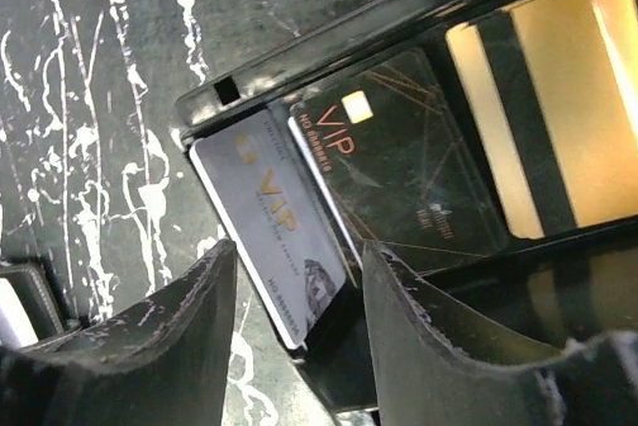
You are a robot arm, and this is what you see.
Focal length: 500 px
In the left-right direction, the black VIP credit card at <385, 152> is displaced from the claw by 3 cm right.
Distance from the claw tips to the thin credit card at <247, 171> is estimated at 5 cm.
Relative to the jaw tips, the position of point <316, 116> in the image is higher.
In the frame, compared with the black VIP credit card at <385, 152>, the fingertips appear lower.
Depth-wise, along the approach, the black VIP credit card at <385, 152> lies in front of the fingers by 6 cm.
